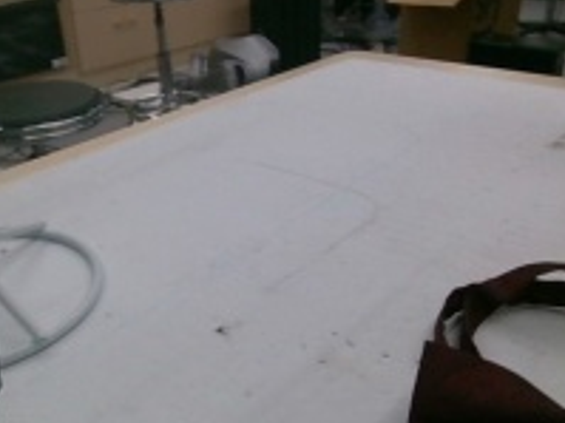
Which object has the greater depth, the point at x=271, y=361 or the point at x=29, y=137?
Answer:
Between the point at x=271, y=361 and the point at x=29, y=137, the object deeper in the scene is the point at x=29, y=137.
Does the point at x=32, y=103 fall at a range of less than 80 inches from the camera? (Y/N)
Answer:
Y
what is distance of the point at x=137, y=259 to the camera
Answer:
From the lens, the point at x=137, y=259 is about 13.4 inches away.
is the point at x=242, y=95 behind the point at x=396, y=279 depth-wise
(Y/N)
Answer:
Y
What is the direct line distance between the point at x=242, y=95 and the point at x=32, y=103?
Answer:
The segment joining the point at x=242, y=95 and the point at x=32, y=103 has a length of 33.3 inches.
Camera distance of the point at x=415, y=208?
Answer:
The camera sees the point at x=415, y=208 at a depth of 15.9 inches.
